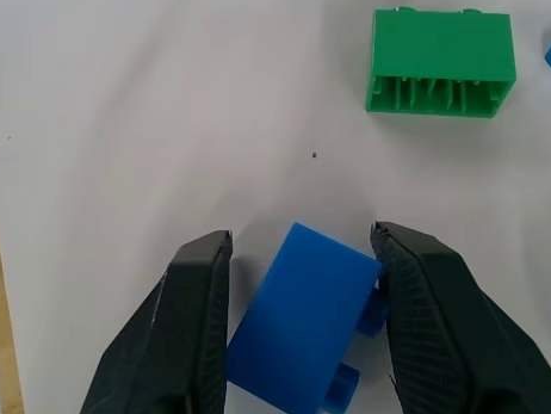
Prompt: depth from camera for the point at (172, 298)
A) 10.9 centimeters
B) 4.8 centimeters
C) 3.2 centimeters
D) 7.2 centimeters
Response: D

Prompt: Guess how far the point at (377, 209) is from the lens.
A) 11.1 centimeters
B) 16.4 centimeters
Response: A

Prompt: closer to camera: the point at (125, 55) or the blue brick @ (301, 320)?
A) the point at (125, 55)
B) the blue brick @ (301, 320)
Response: B

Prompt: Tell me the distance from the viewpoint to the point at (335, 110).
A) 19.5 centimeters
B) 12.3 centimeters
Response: B

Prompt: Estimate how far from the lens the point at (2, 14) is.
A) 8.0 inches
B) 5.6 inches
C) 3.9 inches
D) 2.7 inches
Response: B

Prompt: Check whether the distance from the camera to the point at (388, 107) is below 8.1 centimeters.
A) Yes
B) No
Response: B

